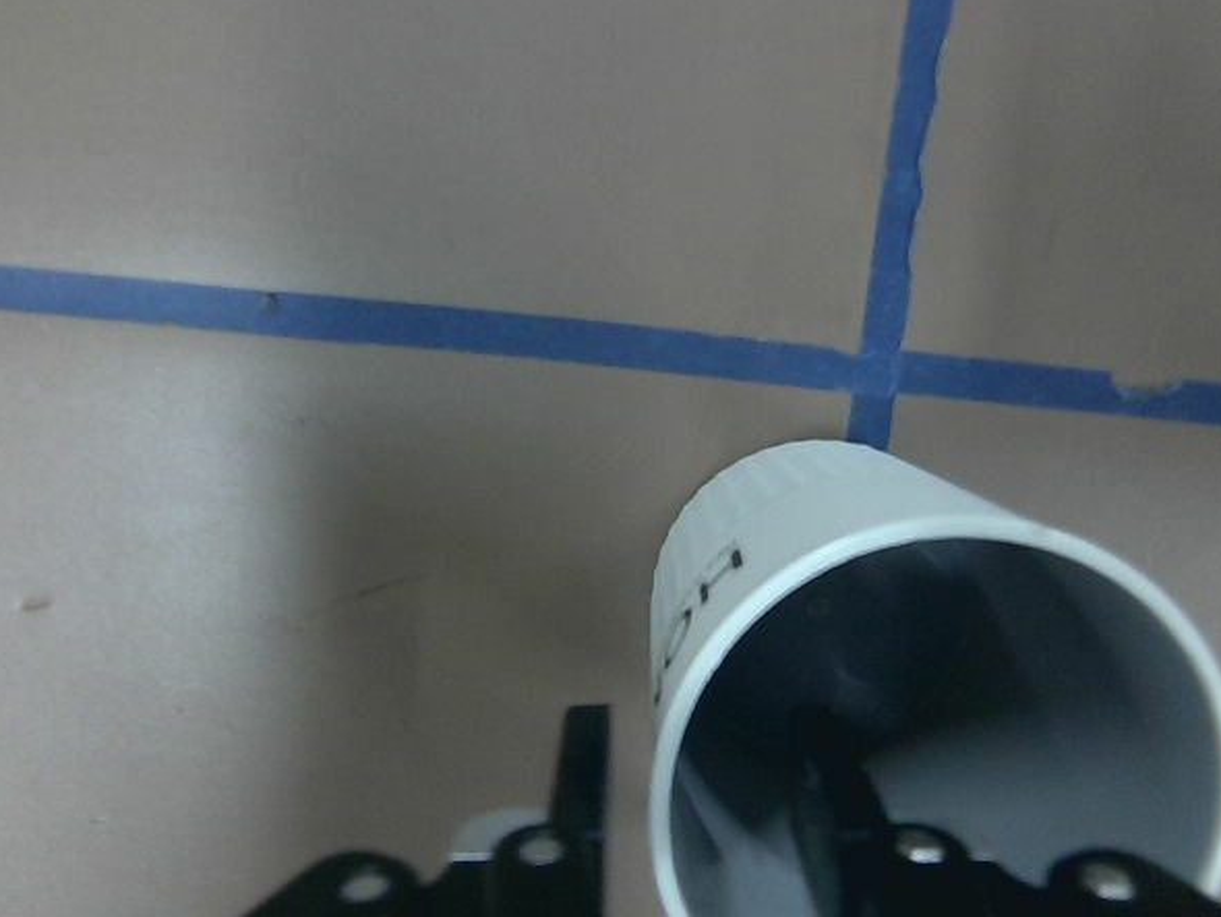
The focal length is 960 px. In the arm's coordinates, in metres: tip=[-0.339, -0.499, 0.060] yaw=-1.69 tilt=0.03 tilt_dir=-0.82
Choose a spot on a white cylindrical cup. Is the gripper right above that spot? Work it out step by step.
White cylindrical cup: at (1035, 708)
Where the gripper would land: (698, 768)
Gap right in the image ~ 0.064 m
Gap up in the image ~ 0.002 m
Image right, in the arm's axes = (cos(yaw), sin(yaw)) = (cos(-1.69), sin(-1.69)) = (-0.119, -0.993)
Image up, in the arm's axes = (-sin(yaw), cos(yaw)) = (0.993, -0.119)
Move = gap right * image right + gap up * image up = 0.064 * (-0.119, -0.993) + 0.002 * (0.993, -0.119) = (-0.006, -0.064) m
Target = tip + move = (-0.339, -0.499) + (-0.006, -0.064) = (-0.345, -0.563) m
Length of the move = sqrt((-0.006)**2 + (-0.064)**2) = 0.064 m
Lined up (within 0.02 m)? 0.064 >= 0.02, so no
